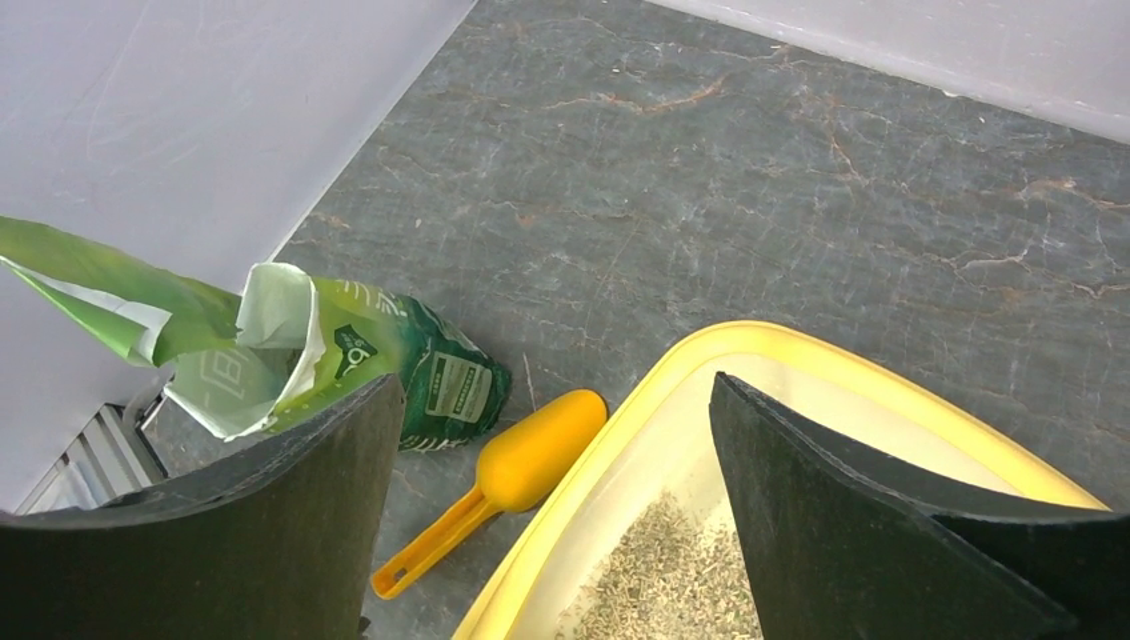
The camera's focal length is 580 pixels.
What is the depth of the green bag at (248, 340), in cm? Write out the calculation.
Actual span ~ 9.3 cm
Edges: (232, 437), (261, 264)
Span in pixels = sqrt((261 - 232)**2 + (437 - 264)**2) = 175 px
Depth = focal length * actual span / span in pixels = 580 * 9.3 / 175 = 30.8 cm
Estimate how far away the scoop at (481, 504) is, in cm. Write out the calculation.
Actual span ~ 22.8 cm
Edges: (389, 597), (594, 392)
Span in pixels = sqrt((594 - 389)**2 + (597 - 392)**2) = 290 px
Depth = focal length * actual span / span in pixels = 580 * 22.8 / 290 = 45.6 cm
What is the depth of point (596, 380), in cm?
47.5
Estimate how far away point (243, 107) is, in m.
0.628
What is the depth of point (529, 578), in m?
0.311
